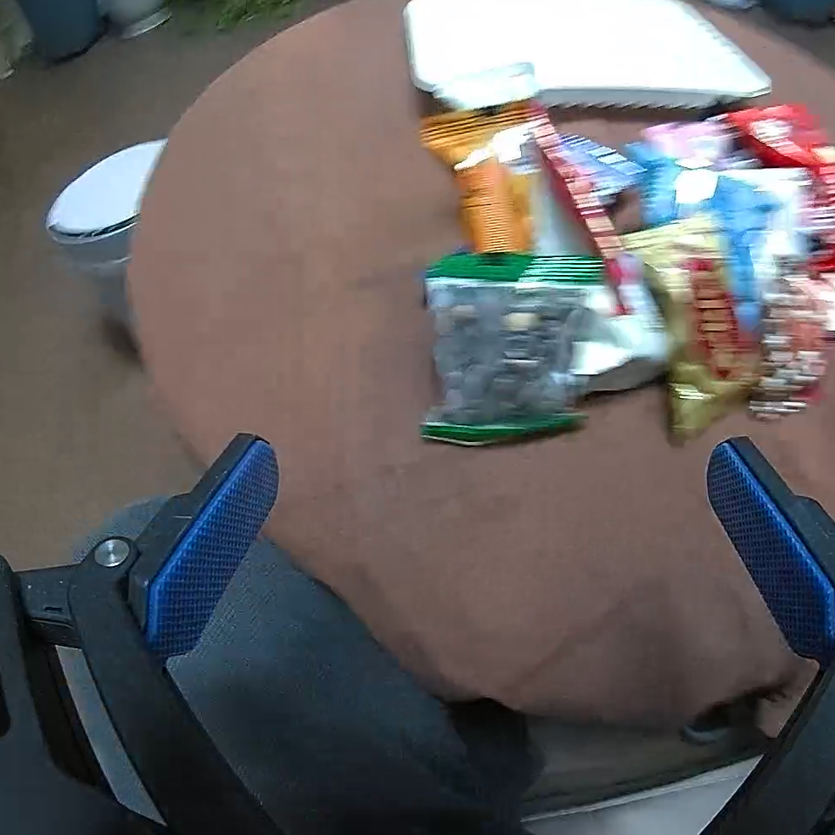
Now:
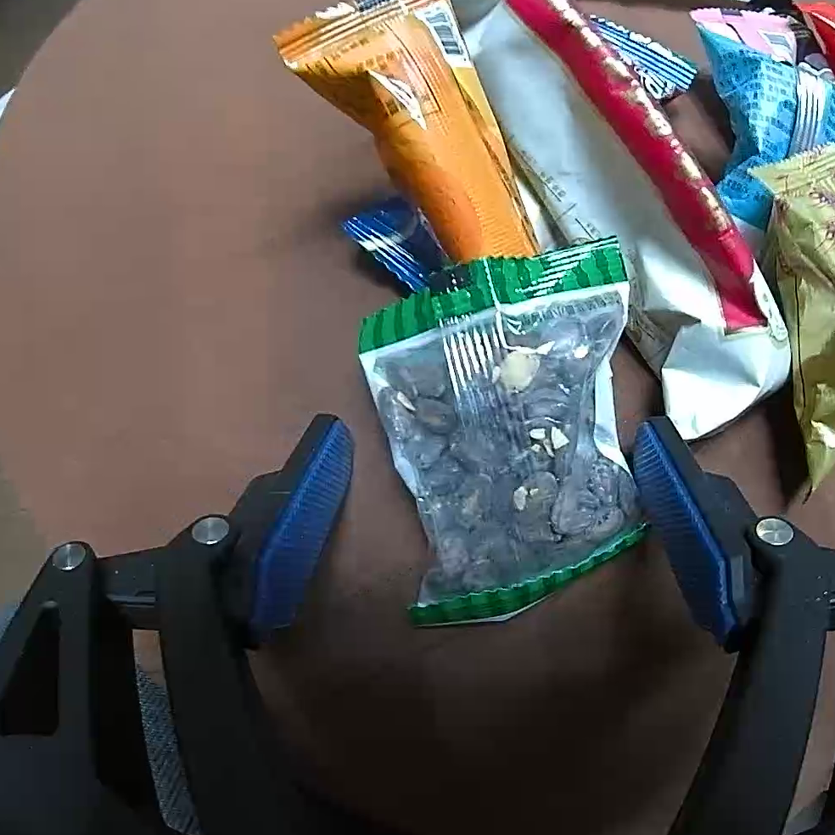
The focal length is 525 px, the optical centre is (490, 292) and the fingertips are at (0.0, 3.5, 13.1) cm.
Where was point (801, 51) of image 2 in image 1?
[733, 147]
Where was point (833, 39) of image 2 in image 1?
[750, 137]
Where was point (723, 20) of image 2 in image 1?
[666, 134]
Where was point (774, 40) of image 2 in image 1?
[701, 144]
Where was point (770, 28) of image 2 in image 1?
[702, 135]
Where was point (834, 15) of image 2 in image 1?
[755, 118]
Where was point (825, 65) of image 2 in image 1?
[748, 156]
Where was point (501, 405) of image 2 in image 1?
[503, 335]
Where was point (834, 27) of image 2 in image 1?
[747, 129]
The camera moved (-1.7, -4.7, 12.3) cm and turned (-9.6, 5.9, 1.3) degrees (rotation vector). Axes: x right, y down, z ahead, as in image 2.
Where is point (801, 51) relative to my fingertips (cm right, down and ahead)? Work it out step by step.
Match in image 1: (733, 147)
Lens distortion: too large to triangulate
Estimated depth ≈ 17.0 cm
Right of the camera ≈ 12.7 cm
Down from the camera ≈ -9.8 cm
From the fingertips = (right, down, depth) − fingertips = (12.7, -9.8, 17.0) − (0.0, 3.5, 13.1) = (12.7, -13.3, 3.9) cm
Would the fingertips close on that exact spot? no
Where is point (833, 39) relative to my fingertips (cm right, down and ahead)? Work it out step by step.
Match in image 1: (750, 137)
Lens distortion: too large to triangulate
Estimated depth ≈ 16.3 cm
Right of the camera ≈ 14.1 cm
Down from the camera ≈ -10.4 cm
From the fingertips = (right, down, depth) − fingertips = (14.1, -10.4, 16.3) − (0.0, 3.5, 13.1) = (14.1, -13.9, 3.2) cm
Would the fingertips close on that exact spot? no
